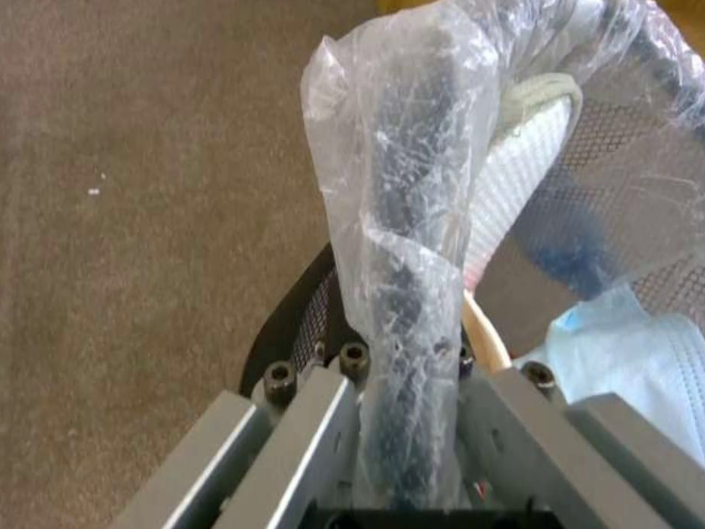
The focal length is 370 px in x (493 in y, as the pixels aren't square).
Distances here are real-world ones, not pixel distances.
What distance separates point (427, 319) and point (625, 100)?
109mm

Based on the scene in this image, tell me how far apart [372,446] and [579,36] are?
0.117m

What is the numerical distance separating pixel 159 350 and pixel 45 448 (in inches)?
4.23

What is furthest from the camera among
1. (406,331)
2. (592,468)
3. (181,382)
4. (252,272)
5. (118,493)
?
(252,272)

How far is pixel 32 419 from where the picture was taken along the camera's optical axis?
1.066ft

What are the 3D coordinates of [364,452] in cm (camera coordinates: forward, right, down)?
(9.7, 0.3, 3.7)

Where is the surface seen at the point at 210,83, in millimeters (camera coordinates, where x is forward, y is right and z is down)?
(537, -207, -197)

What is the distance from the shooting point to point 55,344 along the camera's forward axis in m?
0.354

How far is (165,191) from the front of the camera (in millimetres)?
448

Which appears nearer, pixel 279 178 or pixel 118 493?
pixel 118 493

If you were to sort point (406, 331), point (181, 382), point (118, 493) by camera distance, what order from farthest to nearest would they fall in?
1. point (181, 382)
2. point (118, 493)
3. point (406, 331)

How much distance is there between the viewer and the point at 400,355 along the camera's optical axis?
0.093 meters

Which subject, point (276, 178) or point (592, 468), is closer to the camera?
point (592, 468)

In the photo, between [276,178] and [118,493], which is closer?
[118,493]

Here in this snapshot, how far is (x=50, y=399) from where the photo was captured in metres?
0.334

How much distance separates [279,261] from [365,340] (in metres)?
0.346

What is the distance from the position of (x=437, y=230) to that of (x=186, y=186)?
43.4 centimetres

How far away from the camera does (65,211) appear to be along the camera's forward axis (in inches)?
16.30

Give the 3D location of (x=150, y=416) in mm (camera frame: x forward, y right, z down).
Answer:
(344, -190, 107)

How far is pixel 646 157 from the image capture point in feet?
0.489

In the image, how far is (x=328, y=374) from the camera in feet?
0.301

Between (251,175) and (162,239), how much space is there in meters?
0.124

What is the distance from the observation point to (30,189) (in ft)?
1.371
